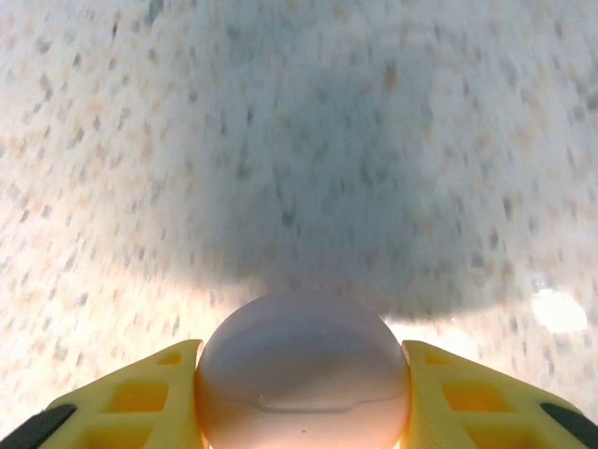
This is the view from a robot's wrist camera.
Which one's nearer, point [398, 184] or the round pale pink charging case near [304, 369]?

The round pale pink charging case near [304, 369]

Please give distance of the round pale pink charging case near [304, 369] from point [78, 398]. (Unit: centimeters) No need to be exact. Write numbers in words.

Four centimetres

Could you check which is nearer to the camera, point [134, 161] or point [78, 398]?

Point [78, 398]

camera to point [275, 21] distance pls
(Unit: centimeters) No need to be exact. Write numbers in words.

Eight centimetres

